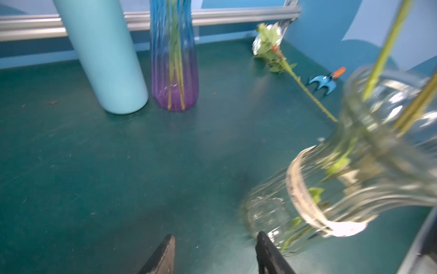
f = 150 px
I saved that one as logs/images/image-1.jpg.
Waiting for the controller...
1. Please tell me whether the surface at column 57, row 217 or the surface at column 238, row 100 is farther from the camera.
The surface at column 238, row 100 lies farther out.
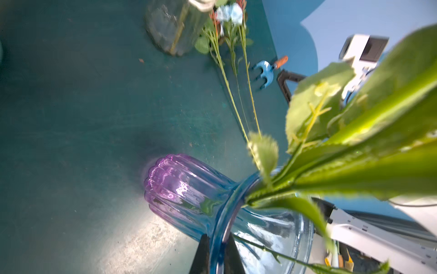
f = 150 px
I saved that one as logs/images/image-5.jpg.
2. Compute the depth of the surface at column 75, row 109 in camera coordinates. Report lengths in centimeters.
22.8 cm or so.
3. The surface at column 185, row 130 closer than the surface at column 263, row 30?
Yep
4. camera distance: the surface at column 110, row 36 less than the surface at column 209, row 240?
Nope
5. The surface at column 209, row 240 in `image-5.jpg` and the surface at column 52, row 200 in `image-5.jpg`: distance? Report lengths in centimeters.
25.7 cm or so.
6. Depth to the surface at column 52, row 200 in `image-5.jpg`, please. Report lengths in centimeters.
About 21.1 cm.
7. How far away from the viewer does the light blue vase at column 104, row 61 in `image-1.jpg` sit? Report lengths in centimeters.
Maybe 23.6 cm.
